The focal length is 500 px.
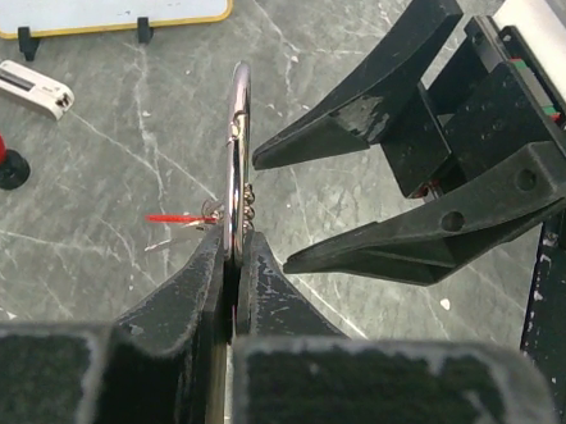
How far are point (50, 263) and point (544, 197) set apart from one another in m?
0.463

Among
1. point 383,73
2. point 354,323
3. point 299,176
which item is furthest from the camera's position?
point 299,176

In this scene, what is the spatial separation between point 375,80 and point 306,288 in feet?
0.969

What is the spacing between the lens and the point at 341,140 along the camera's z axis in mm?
270

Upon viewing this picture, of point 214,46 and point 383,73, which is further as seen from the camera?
point 214,46

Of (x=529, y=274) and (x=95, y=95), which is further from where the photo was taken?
(x=95, y=95)

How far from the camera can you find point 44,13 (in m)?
0.588

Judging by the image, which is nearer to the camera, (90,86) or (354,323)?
(354,323)

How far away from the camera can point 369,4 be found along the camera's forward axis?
65.7 cm

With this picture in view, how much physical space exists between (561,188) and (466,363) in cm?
15.8

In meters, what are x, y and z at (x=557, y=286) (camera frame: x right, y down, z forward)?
(0.265, 0.071, 0.499)

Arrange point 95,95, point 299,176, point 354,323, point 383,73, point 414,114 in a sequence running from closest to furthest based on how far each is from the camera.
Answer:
point 383,73, point 414,114, point 354,323, point 299,176, point 95,95

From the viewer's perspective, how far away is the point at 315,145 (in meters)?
0.264

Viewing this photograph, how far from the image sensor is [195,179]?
54.4cm

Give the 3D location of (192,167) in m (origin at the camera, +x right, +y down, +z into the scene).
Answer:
(-0.100, -0.050, 0.550)

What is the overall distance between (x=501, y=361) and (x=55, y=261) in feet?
1.723

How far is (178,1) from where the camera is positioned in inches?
23.84

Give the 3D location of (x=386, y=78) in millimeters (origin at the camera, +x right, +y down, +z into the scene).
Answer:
(48, -62, 232)

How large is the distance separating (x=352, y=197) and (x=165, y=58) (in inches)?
11.58

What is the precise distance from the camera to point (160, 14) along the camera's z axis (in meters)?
0.605

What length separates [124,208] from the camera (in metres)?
0.528

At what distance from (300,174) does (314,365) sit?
1.675 ft

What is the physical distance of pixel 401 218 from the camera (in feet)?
0.710
